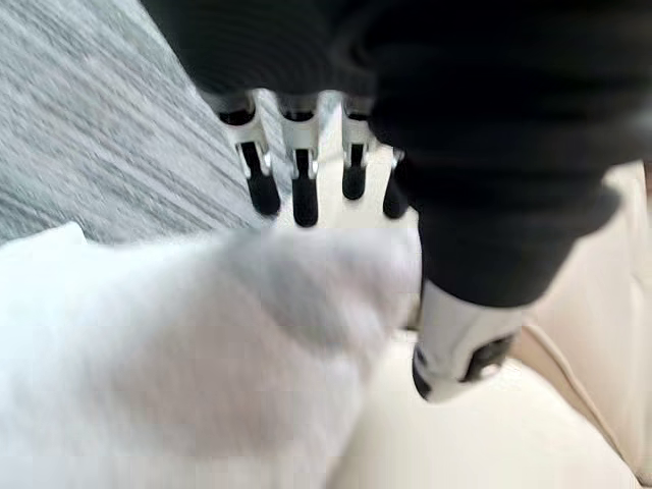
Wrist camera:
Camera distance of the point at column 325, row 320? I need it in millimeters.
97
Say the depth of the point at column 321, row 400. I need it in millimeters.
96
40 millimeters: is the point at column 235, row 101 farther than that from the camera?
yes
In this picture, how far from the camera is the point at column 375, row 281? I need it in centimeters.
10.4
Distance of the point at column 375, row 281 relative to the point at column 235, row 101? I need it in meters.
0.068
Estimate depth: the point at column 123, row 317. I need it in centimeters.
8.3
